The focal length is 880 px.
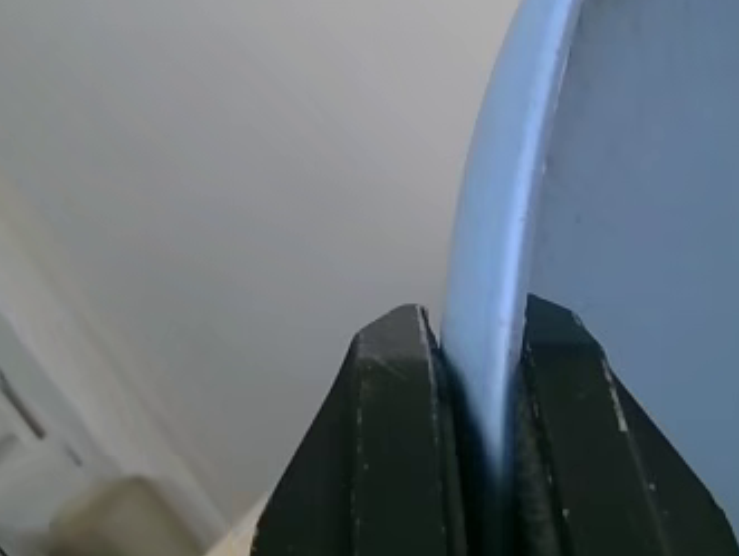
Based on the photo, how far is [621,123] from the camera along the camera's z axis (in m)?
0.13

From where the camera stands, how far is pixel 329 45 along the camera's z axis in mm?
865

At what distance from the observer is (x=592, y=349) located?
7.7cm

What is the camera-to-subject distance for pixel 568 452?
67 millimetres

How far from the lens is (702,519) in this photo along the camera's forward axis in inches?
2.56

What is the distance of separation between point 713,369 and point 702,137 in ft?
0.12

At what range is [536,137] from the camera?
78 mm

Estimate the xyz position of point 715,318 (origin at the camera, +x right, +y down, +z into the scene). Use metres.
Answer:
(0.055, 0.006, 0.140)

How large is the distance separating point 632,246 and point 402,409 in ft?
0.23

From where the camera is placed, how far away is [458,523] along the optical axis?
0.06 meters

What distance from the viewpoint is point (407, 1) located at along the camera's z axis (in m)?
0.80

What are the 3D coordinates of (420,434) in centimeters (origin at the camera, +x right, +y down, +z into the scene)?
(0.4, 1.2, 6.8)

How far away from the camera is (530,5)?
0.09 m

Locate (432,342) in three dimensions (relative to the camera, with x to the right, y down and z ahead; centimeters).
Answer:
(0.6, 0.6, 7.9)

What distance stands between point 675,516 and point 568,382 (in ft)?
0.04
